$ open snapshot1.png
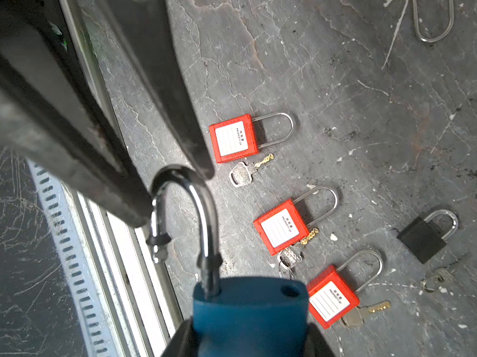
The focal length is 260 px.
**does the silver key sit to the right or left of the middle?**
right

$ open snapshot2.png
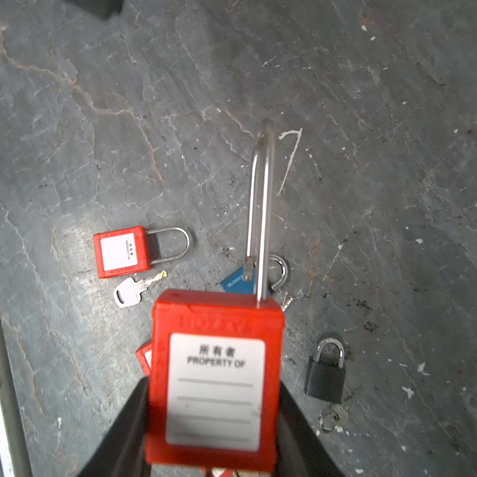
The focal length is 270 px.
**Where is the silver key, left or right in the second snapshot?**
left

